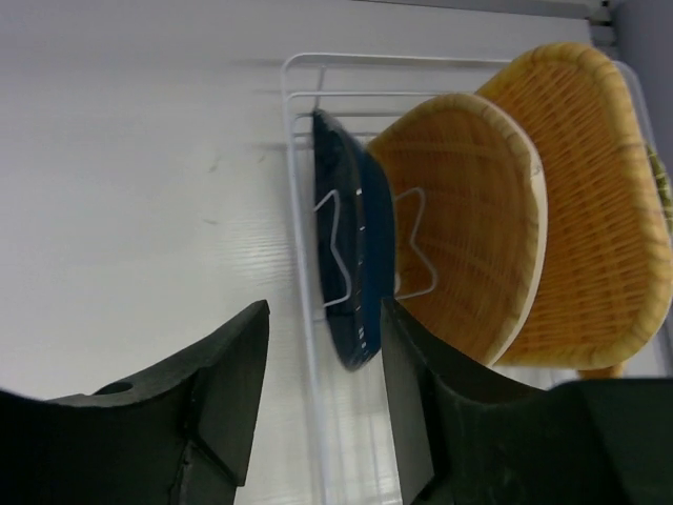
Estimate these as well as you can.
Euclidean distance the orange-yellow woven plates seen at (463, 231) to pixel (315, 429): 210 mm
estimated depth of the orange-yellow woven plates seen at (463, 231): 297 mm
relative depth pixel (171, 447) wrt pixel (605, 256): -162 mm
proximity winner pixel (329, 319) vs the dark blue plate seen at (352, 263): the dark blue plate seen at (352, 263)
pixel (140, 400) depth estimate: 64 mm
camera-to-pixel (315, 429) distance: 361 mm
